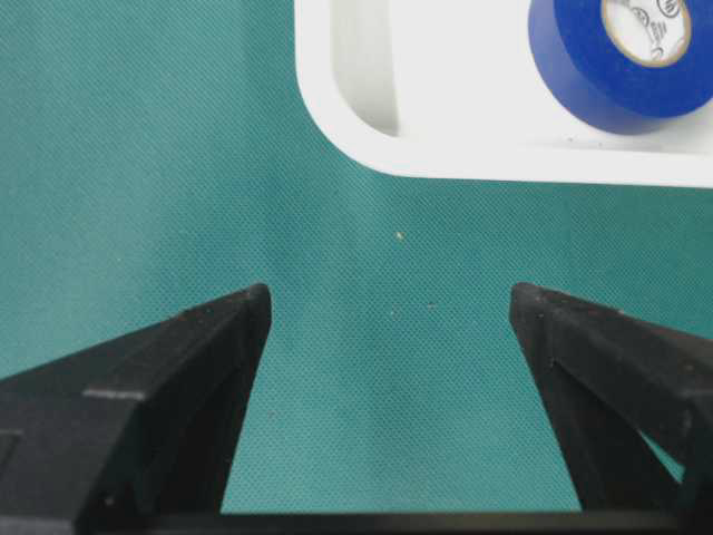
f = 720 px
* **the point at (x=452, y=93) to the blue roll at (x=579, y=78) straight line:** 45 millimetres
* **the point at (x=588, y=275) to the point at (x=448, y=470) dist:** 88 millimetres
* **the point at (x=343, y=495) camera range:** 229 millimetres
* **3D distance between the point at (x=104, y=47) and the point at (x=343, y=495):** 163 millimetres
